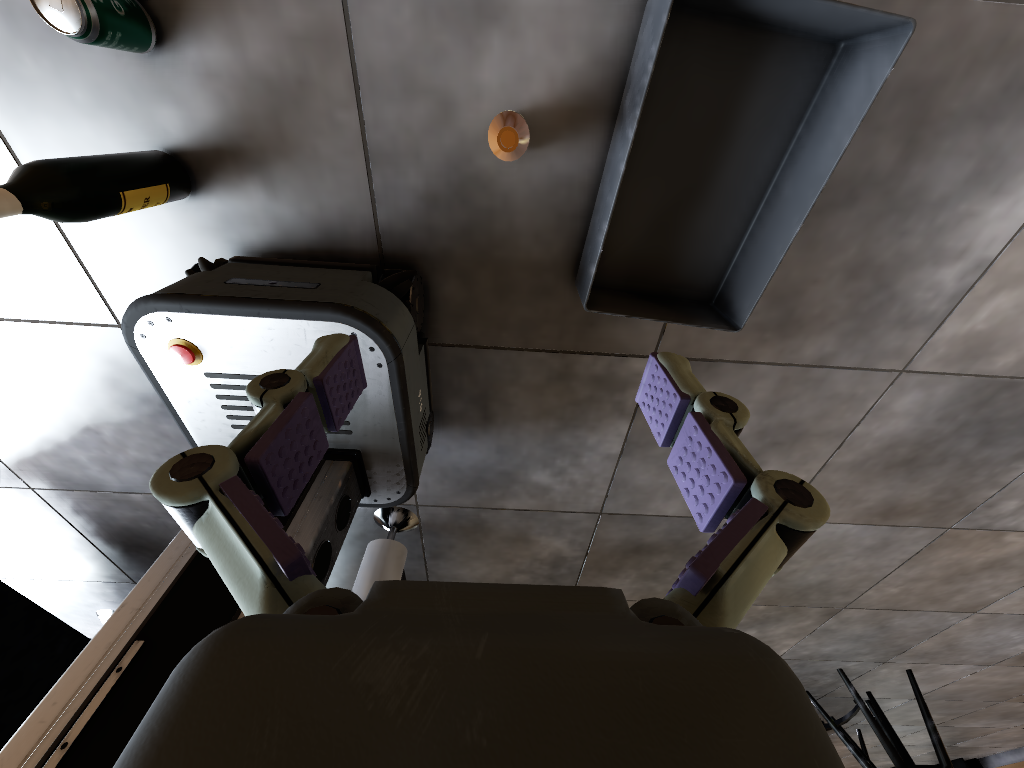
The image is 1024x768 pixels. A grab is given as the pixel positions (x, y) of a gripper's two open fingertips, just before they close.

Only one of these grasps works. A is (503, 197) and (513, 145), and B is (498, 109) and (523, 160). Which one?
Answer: B

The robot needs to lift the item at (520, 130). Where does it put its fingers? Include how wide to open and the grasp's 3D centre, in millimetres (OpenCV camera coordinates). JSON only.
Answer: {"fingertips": [[485, 125], [531, 150]], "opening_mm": 66, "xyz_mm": [-4, -324, 480]}

